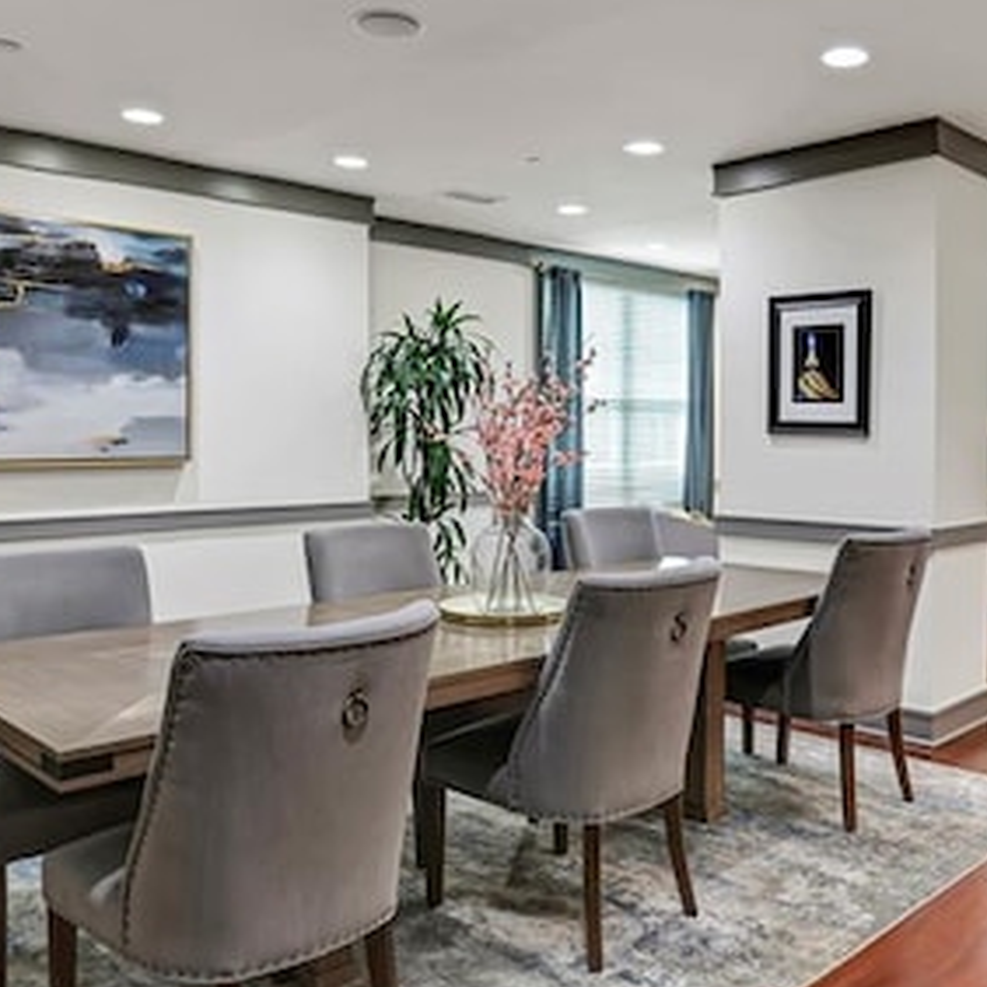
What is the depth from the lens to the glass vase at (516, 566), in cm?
318.6
